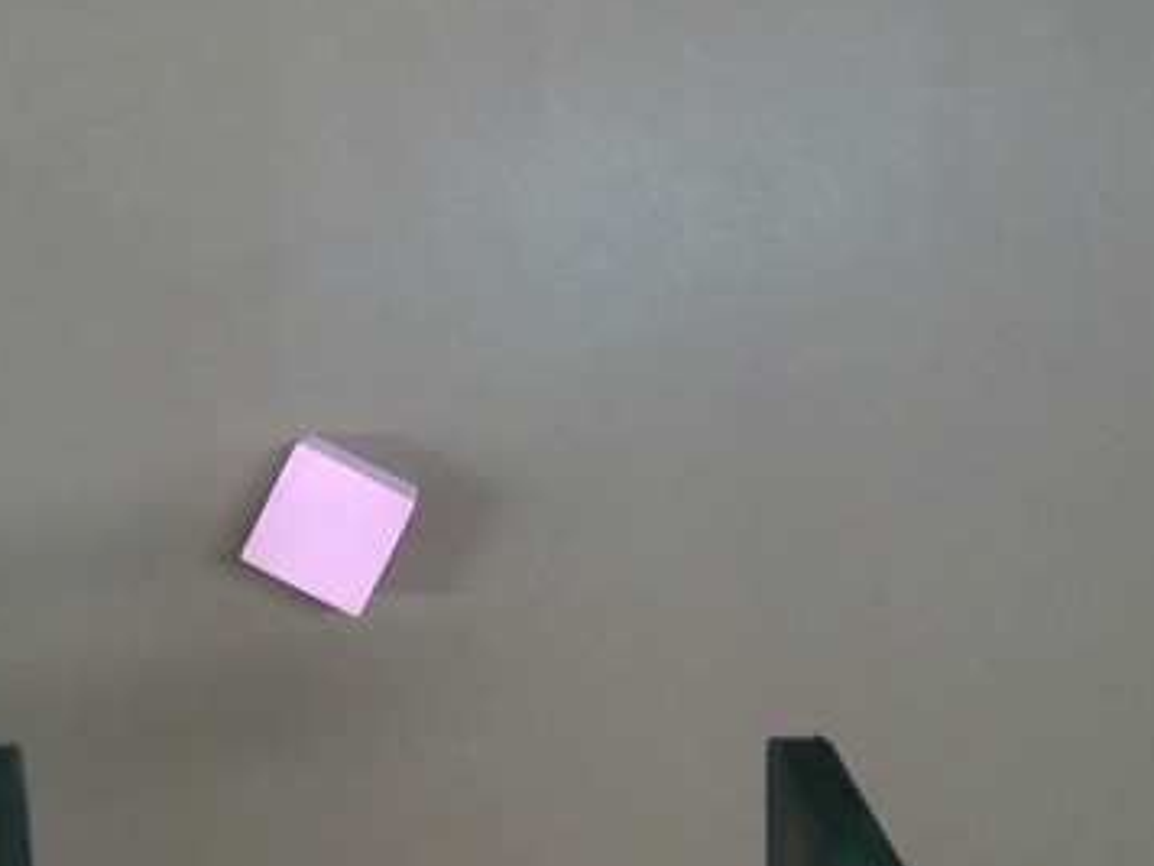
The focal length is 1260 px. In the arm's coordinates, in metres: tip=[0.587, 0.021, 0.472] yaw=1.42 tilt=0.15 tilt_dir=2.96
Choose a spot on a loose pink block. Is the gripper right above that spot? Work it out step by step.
Loose pink block: at (325, 530)
Where the gripper would land: (452, 447)
Error right in the image ≈ -0.058 m
Error up in the image ≈ -0.032 m
Image right, in the arm's axes = (cos(yaw), sin(yaw)) = (cos(1.42), sin(1.42)) = (0.150, 0.989)
Image up, in the arm's axes = (-sin(yaw), cos(yaw)) = (-0.989, 0.150)
Move = error right * image right + error up * image up = -0.058 * (0.150, 0.989) + (-0.032) * (-0.989, 0.150) = (0.023, -0.062) m
New position = tip + move = (0.587, 0.021) + (0.023, -0.062) = (0.610, -0.041) m
Length of the move = sqrt(0.023^2 + (-0.062)^2) = 0.066 m
Lined up (within 0.02 m)? 0.066 >= 0.02, so no
